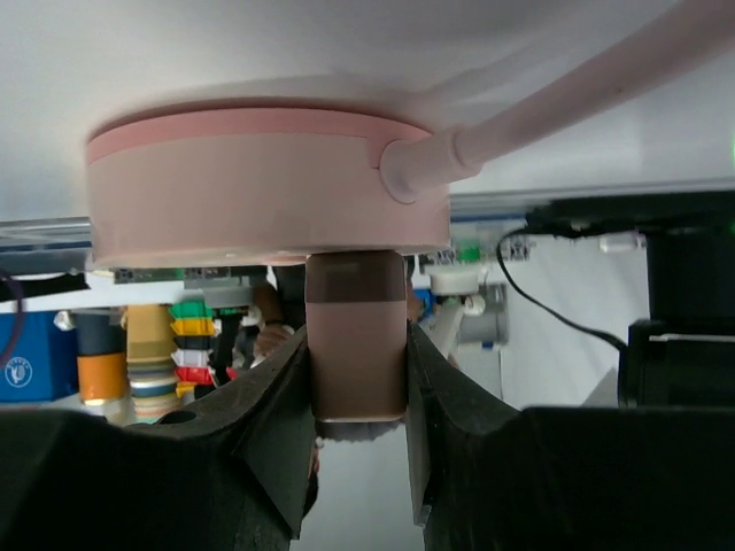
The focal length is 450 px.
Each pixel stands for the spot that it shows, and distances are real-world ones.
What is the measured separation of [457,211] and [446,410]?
0.202 meters

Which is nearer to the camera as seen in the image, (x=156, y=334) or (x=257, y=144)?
(x=257, y=144)

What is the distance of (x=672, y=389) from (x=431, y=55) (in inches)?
9.81

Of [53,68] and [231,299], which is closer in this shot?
[53,68]

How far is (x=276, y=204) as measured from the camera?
0.088 m

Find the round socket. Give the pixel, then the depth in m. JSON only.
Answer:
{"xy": [229, 189], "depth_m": 0.087}

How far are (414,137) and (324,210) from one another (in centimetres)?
2.8

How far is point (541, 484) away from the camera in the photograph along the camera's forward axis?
0.100ft

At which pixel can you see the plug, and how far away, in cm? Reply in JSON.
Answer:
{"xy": [357, 333], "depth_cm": 11.8}

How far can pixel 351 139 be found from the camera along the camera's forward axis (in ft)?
0.300

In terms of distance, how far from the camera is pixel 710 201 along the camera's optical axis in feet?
0.786

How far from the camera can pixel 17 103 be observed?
79 mm

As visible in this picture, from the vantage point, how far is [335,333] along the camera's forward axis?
0.388ft

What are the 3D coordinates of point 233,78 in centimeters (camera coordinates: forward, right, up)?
(7.1, -2.3, 3.1)

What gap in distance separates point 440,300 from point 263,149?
1.000 m

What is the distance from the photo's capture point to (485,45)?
6.8cm

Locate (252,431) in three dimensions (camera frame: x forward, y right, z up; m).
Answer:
(0.066, -0.018, -0.023)

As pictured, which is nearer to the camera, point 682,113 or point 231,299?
point 682,113

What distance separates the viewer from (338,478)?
9.835 feet
